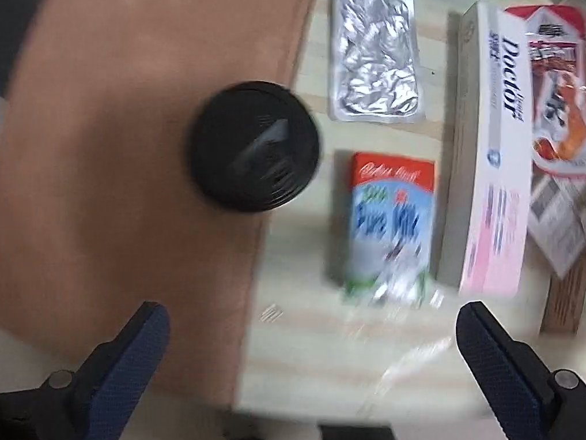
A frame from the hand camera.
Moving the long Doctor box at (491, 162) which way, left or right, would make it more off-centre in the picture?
right
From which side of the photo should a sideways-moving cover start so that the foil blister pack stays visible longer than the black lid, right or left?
left
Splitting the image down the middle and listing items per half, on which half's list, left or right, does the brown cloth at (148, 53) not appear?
right
